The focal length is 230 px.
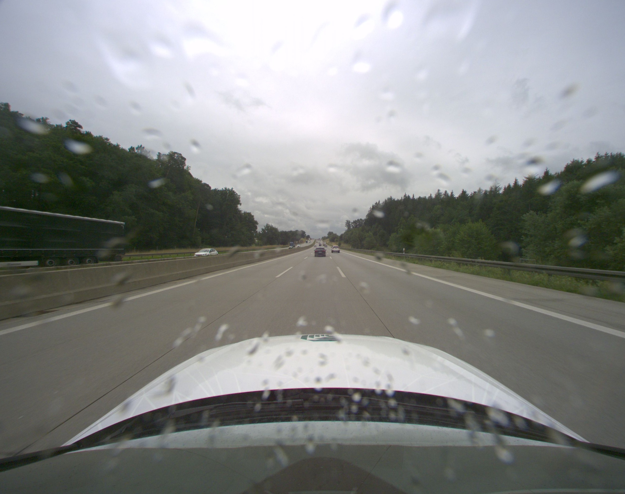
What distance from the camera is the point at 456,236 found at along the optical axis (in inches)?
1826

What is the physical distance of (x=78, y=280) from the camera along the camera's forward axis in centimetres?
710

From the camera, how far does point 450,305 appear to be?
235 inches

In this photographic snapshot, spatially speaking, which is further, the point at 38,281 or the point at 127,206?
the point at 127,206

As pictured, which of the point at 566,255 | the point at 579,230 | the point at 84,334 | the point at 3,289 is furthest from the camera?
the point at 566,255

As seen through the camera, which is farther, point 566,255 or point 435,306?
point 566,255

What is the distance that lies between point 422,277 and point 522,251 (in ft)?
106

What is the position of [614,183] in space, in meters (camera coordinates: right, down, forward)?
(31.78, -6.52, 24.98)

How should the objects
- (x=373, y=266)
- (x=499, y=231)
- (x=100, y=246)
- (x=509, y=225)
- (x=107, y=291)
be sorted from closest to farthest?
1. (x=107, y=291)
2. (x=373, y=266)
3. (x=100, y=246)
4. (x=509, y=225)
5. (x=499, y=231)

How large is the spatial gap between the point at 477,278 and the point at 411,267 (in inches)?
225

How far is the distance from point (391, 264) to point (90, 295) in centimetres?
1817

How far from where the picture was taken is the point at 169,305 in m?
6.36

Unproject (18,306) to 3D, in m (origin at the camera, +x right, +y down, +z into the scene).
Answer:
(-7.20, 1.45, 5.64)

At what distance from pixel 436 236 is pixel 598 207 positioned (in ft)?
91.8

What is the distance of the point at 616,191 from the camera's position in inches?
905

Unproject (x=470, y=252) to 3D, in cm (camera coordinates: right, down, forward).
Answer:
(2553, 116, 3889)

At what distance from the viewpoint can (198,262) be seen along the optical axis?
1396 cm

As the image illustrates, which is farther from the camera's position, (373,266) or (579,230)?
(579,230)

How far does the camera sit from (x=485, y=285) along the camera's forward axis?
894 centimetres

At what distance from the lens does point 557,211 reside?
89.2ft

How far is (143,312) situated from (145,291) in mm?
3383

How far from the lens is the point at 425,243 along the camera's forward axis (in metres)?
52.7

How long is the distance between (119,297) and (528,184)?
83097 millimetres
